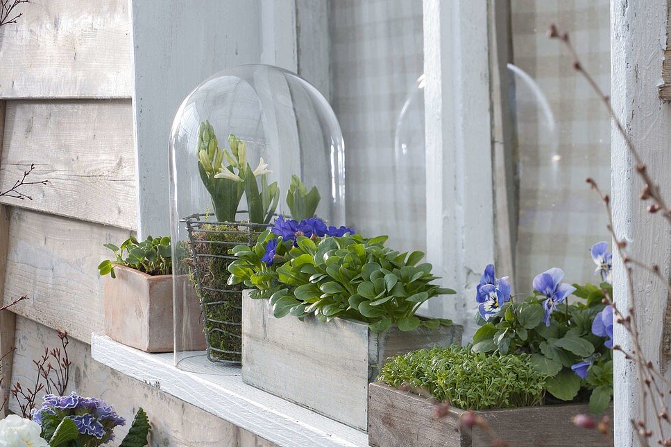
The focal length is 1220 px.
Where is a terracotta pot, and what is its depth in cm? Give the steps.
Pixel: (145, 310)
Edges: (104, 287), (205, 344)
Apparent size = sqrt((205 - 104)^2 + (344 - 287)^2) = 116 px
Real size: about 15.5 cm
Distance = focal length * real size / apparent size = 1220 * 15.5 / 116 = 163.0 cm
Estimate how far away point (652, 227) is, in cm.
103.4
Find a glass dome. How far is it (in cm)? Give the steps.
Pixel: (243, 190)
Edges: (181, 366), (282, 68)
Apparent size = sqrt((282 - 181)^2 + (366 - 68)^2) = 315 px
Real size: about 39.5 cm
Distance = focal length * real size / apparent size = 1220 * 39.5 / 315 = 153.0 cm
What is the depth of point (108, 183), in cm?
184.0
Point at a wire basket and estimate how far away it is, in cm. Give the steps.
Pixel: (216, 280)
Edges: (213, 217), (222, 361)
Apparent size = sqrt((222 - 213)^2 + (361 - 217)^2) = 144 px
Real size: about 17.8 cm
Distance = focal length * real size / apparent size = 1220 * 17.8 / 144 = 150.8 cm
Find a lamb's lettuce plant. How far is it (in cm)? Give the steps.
Pixel: (337, 277)
Edges: (234, 252), (454, 292)
Apparent size = sqrt((454 - 234)^2 + (292 - 252)^2) = 224 px
Real size: about 24.0 cm
Distance = focal length * real size / apparent size = 1220 * 24.0 / 224 = 130.7 cm
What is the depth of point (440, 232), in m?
1.428
